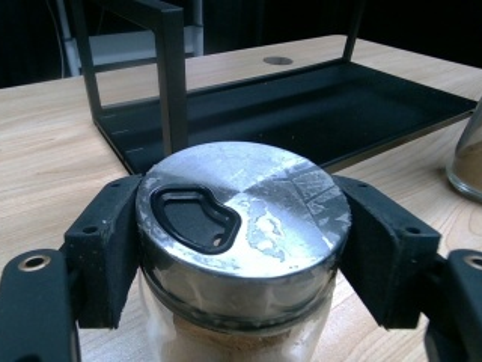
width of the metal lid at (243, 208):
42 mm.
